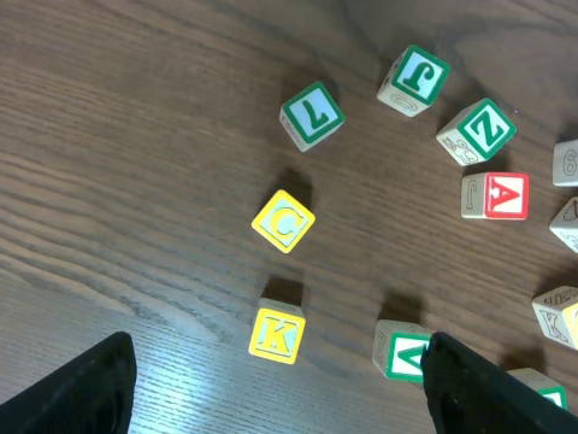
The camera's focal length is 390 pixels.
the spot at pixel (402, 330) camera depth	253 mm.
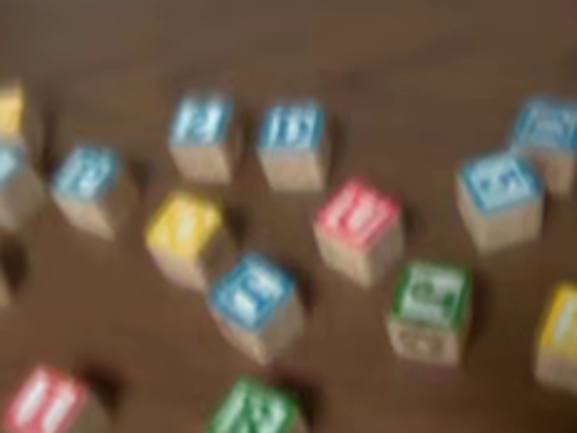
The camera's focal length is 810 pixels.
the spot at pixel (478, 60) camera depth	465 mm.
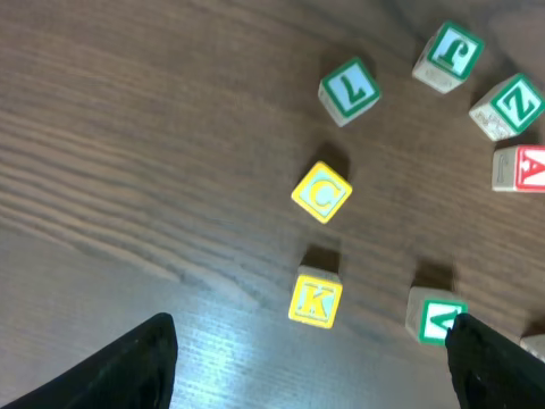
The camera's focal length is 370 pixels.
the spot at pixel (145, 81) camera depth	275 mm.
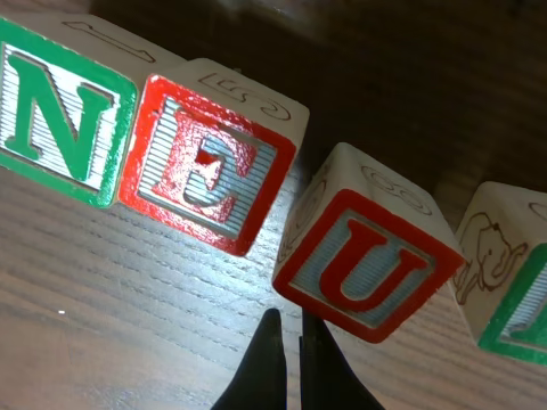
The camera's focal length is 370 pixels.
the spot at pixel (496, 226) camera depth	82 mm.
